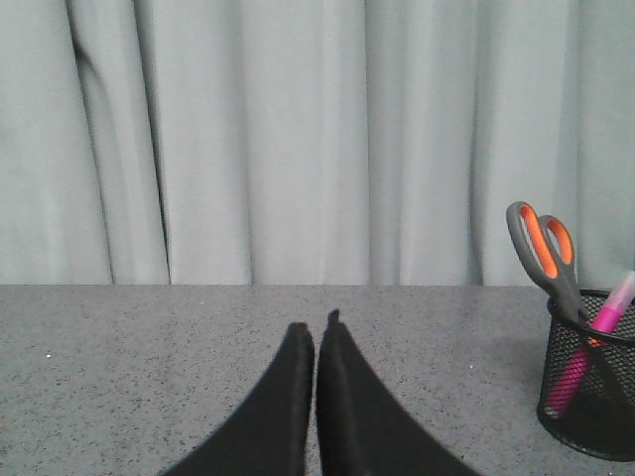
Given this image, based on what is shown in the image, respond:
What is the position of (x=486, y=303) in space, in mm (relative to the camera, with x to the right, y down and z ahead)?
(211, 107, 615)

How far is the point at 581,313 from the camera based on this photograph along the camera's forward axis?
38.7 cm

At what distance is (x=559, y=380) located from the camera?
1.224 ft

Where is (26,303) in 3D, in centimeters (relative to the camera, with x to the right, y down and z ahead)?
(-34.5, 10.1, 58.5)

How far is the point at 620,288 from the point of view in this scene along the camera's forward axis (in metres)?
0.34

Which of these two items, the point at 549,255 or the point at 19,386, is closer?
the point at 549,255

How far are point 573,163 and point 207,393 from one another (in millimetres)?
511

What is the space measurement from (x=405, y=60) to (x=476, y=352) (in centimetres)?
34.6

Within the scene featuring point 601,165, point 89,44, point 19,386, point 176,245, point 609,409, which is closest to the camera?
point 609,409

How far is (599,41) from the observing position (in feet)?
2.06

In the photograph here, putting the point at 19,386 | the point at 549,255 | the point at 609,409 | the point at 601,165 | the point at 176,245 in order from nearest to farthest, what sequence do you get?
the point at 609,409
the point at 549,255
the point at 19,386
the point at 176,245
the point at 601,165

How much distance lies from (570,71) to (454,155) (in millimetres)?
158

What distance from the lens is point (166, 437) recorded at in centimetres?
36.8

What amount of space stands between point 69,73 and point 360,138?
0.35 metres

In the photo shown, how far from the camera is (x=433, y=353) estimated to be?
495 mm

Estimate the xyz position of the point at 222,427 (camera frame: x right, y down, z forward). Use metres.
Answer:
(-0.014, 0.030, 0.071)

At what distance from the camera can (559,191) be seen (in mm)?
625

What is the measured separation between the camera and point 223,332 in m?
0.53

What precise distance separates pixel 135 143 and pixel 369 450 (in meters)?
0.58

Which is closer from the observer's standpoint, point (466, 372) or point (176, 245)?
point (466, 372)

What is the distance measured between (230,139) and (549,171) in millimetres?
398

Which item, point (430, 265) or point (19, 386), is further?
point (430, 265)

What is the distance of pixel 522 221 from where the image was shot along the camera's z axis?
406 mm
